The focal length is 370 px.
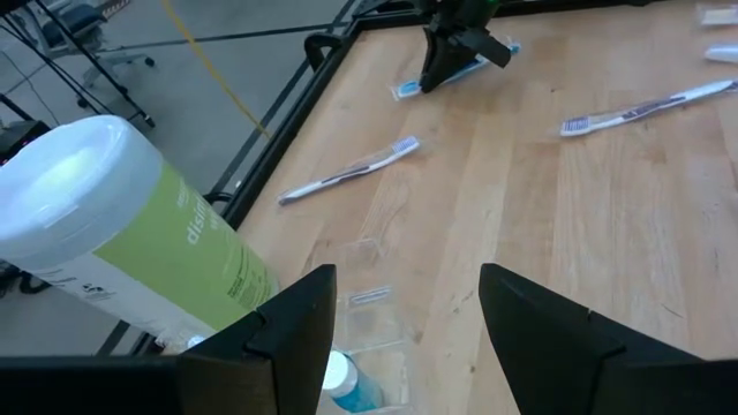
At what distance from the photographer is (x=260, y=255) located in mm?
422

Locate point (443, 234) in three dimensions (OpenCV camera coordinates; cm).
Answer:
(7.1, 2.3, 37.2)

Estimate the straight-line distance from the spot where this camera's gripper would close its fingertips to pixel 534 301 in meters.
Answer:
0.04

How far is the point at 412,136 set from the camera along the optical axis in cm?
44.8

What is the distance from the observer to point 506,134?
1.411 feet

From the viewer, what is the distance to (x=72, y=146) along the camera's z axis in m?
0.23

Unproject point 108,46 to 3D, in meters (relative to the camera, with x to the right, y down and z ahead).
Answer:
(-2.669, -1.672, 3.753)

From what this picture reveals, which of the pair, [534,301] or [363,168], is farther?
[363,168]

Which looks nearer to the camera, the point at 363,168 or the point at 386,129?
the point at 363,168

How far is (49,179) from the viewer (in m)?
0.21

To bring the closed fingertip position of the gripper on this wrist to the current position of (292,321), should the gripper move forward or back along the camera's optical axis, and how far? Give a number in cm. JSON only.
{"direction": "back", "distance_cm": 3.8}

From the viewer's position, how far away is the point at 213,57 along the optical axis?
296.2 centimetres

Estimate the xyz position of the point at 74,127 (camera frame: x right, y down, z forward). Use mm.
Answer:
(-204, -57, 253)

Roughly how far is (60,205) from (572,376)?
245 mm

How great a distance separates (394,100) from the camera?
1.727ft

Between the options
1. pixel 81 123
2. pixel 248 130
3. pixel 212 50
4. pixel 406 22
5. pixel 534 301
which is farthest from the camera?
pixel 212 50

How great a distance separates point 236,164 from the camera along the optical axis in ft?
6.59

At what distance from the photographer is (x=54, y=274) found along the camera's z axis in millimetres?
221

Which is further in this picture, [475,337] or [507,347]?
[475,337]

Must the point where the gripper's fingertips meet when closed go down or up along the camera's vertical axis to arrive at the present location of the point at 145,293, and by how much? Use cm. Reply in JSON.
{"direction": "down", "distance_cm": 3.7}

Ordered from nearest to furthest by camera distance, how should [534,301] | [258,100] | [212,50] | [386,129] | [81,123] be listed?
1. [534,301]
2. [81,123]
3. [386,129]
4. [258,100]
5. [212,50]

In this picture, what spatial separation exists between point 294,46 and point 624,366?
9.685ft

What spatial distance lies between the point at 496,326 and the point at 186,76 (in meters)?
3.33

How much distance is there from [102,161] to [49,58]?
3.50 metres

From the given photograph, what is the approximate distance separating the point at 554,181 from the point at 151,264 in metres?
0.36

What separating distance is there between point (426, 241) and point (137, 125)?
2.79 metres

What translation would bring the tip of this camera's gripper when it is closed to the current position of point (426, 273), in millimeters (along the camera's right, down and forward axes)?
(41, 40, 242)
